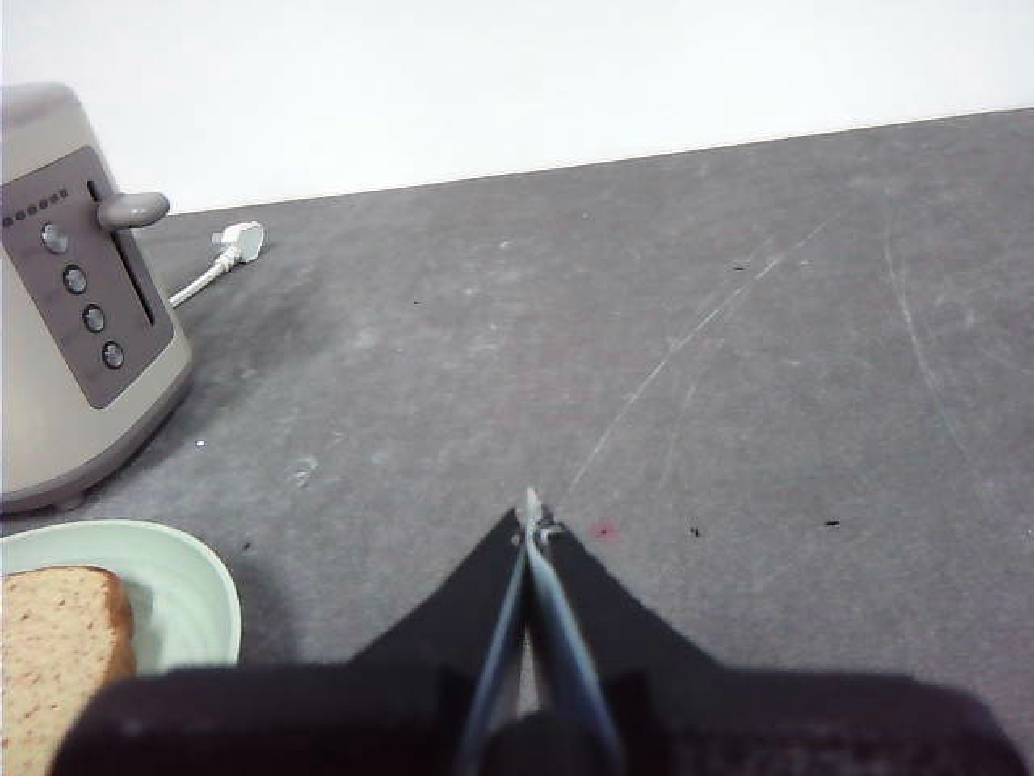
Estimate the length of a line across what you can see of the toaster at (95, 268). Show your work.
True span ≈ 17.4 cm
Opposite edges: (95, 139), (95, 482)
Span in pixels = 482 - 139 = 343 px
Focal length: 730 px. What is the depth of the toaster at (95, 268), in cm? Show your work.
Depth = focal length · true span / span in pixels = 730 · 17.4 / 343 = 37.0 cm
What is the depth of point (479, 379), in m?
0.423
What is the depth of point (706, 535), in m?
0.294
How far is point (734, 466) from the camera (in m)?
0.327
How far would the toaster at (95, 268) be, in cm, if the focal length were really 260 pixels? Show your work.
Depth = focal length · true span / span in pixels = 260 · 17.4 / 343 = 13.2 cm
